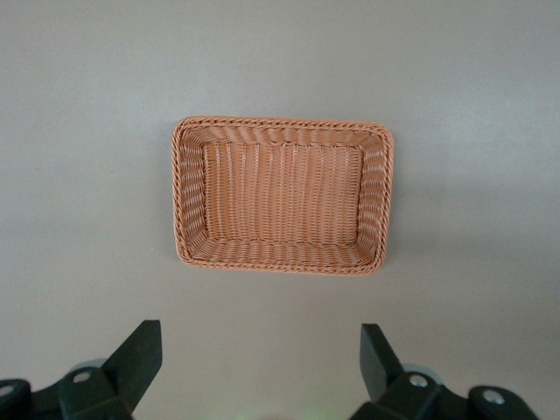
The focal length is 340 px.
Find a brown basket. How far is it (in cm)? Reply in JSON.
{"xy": [275, 194], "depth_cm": 60.0}
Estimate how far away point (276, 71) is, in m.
0.564
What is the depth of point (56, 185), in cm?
61.4
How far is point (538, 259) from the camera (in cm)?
61.1
